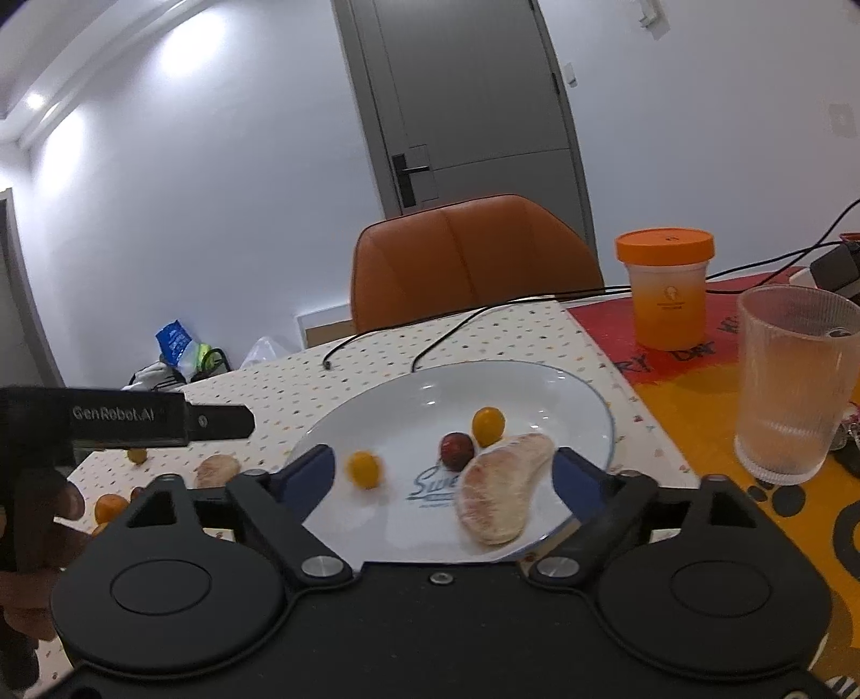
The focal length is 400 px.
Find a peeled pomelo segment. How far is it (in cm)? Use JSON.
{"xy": [503, 492], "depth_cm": 20.8}
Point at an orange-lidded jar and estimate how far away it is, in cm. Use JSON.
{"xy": [667, 288], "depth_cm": 32.4}
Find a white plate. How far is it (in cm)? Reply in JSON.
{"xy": [586, 404], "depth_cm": 24.2}
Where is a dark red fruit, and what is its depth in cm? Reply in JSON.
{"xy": [457, 449], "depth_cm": 25.0}
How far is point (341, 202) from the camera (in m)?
1.631
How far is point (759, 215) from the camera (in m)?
0.605
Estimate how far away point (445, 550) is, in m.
0.193
